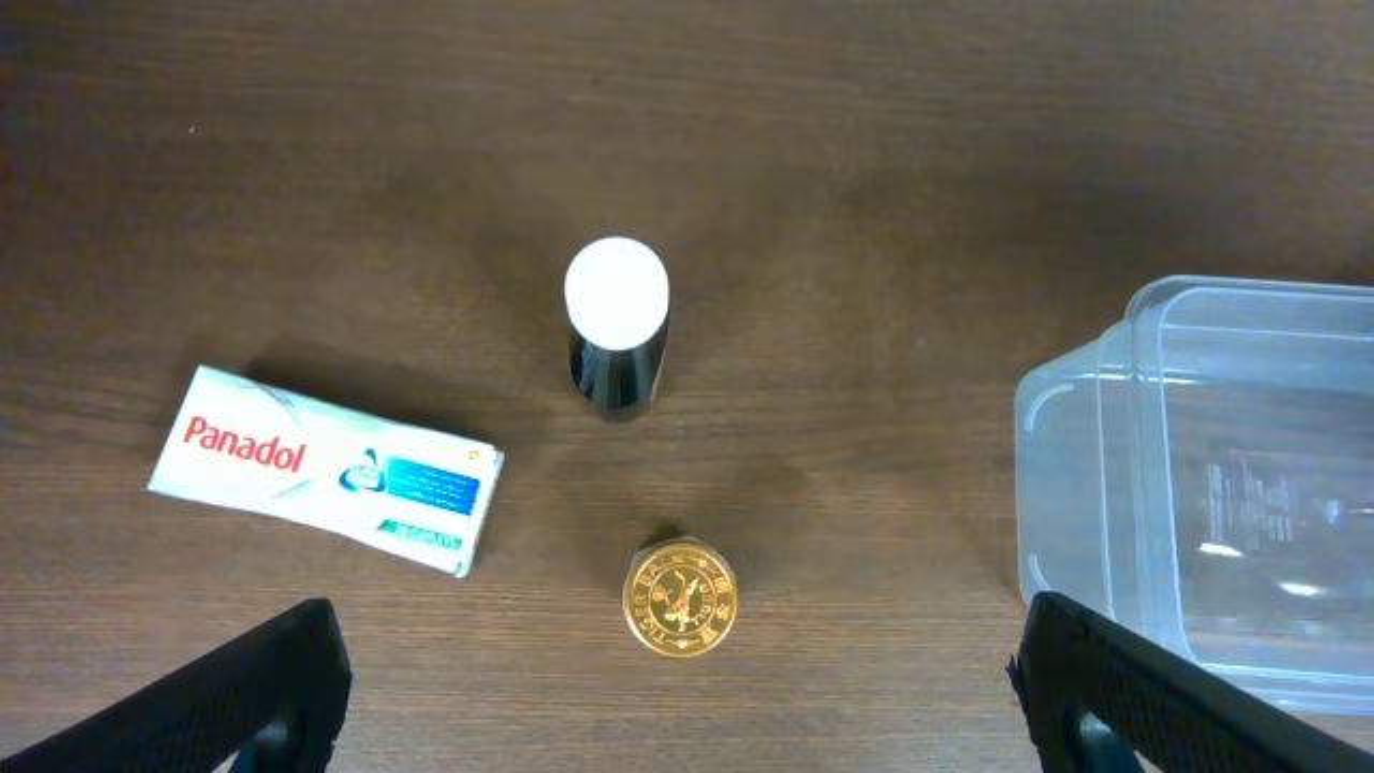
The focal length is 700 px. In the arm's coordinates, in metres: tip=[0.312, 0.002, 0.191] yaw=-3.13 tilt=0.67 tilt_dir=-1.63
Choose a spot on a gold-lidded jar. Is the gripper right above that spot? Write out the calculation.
Gold-lidded jar: pixel (681, 598)
Going straight down, the gripper lands at: (660, 578)
Gap right in the image ≈ 0.008 m
Gap up in the image ≈ -0.007 m
Image right, in the arm's axes = (cos(yaw), sin(yaw)) = (cos(-3.13), sin(-3.13)) = (-1.000, -0.012)
Image up, in the arm's axes = (-sin(yaw), cos(yaw)) = (0.012, -1.000)
Move = gap right · image right + gap up · image up = 0.008 · (-1.000, -0.012) + (-0.007) · (0.012, -1.000) = (-0.008, 0.007) m
Goal = tip + move = (0.312, 0.002) + (-0.008, 0.007) = (0.304, 0.009) m
Distance to move = √((-0.008)² + 0.007²) = 0.011 m
Lined up (within 0.02 m)? 0.011 < 0.02, so yes
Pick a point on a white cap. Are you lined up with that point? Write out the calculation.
White cap: pixel (617, 323)
Going straight down, the gripper lands at: (660, 578)
Gap right in the image ≈ -0.015 m
Gap up in the image ≈ 0.074 m
Image right, in the arm's axes = (cos(yaw), sin(yaw)) = (cos(-3.13), sin(-3.13)) = (-1.000, -0.012)
Image up, in the arm's axes = (-sin(yaw), cos(yaw)) = (0.012, -1.000)
Move = gap right · image right + gap up · image up = -0.015 · (-1.000, -0.012) + 0.074 · (0.012, -1.000) = (0.016, -0.074) m
Goal = tip + move = (0.312, 0.002) + (0.016, -0.074) = (0.328, -0.072) m
Distance to move = √(0.016² + (-0.074)²) = 0.076 m
Lined up (within 0.02 m)? 0.076 ≥ 0.02, so no
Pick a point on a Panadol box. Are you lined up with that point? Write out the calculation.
Panadol box: pixel (325, 467)
Going straight down, the gripper lands at: (660, 578)
Gap right in the image ≈ -0.126 m
Gap up in the image ≈ 0.037 m
Image right, in the arm's axes = (cos(yaw), sin(yaw)) = (cos(-3.13), sin(-3.13)) = (-1.000, -0.012)
Image up, in the arm's axes = (-sin(yaw), cos(yaw)) = (0.012, -1.000)
Move = gap right · image right + gap up · image up = -0.126 · (-1.000, -0.012) + 0.037 · (0.012, -1.000) = (0.126, -0.035) m
Goal = tip + move = (0.312, 0.002) + (0.126, -0.035) = (0.438, -0.033) m
Distance to move = √(0.126² + (-0.035)²) = 0.131 m
Lined up (within 0.02 m)? 0.131 ≥ 0.02, so no
